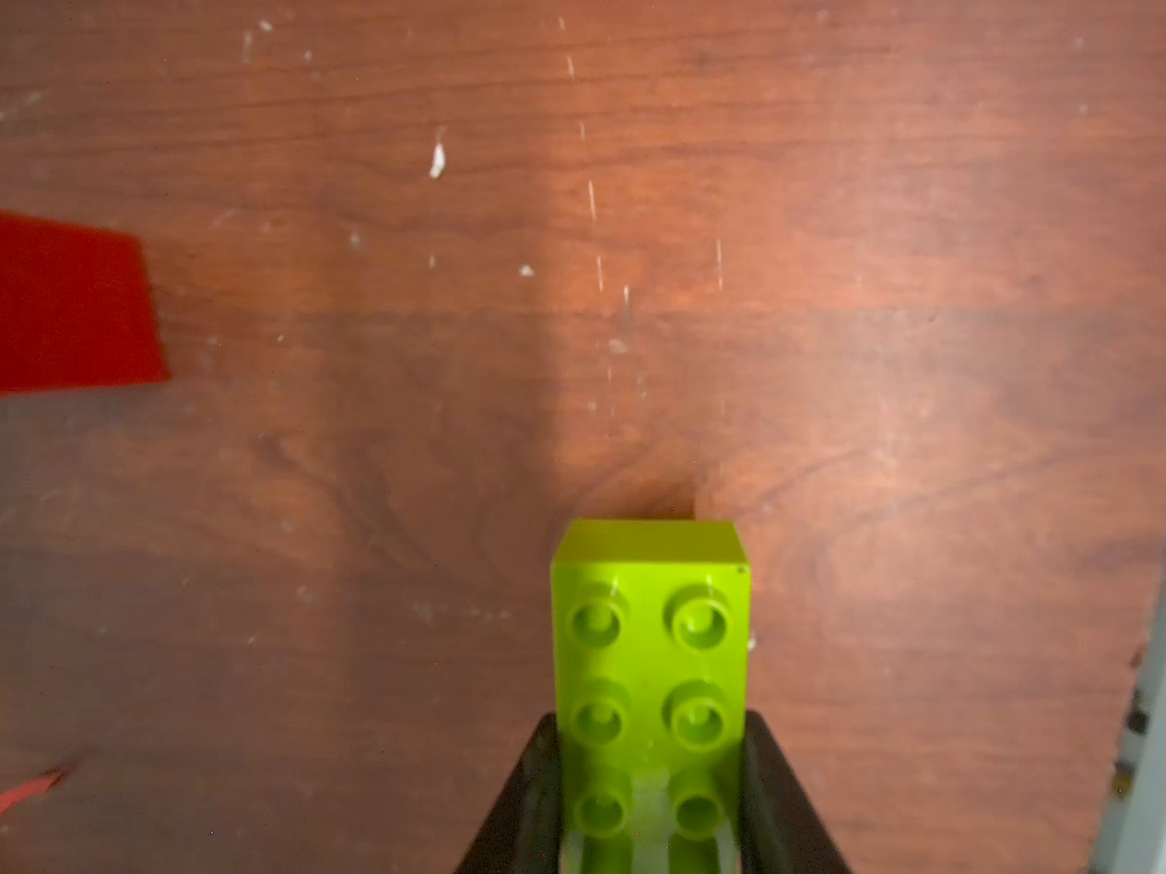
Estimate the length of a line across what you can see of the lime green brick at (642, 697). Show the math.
True span ≈ 2.8 cm
Endpoints: (556, 697), (744, 697)
Apparent span = 744 - 556 = 188 px
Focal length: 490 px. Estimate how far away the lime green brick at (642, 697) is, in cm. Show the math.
Depth = focal length × true span / apparent span = 490 × 2.8 / 188 = 7.3 cm
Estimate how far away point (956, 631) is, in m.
0.116
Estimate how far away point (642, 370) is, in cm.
10.9
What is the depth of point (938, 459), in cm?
10.8
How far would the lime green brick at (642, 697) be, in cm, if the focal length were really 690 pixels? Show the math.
Depth = focal length × true span / apparent span = 690 × 2.8 / 188 = 10.3 cm
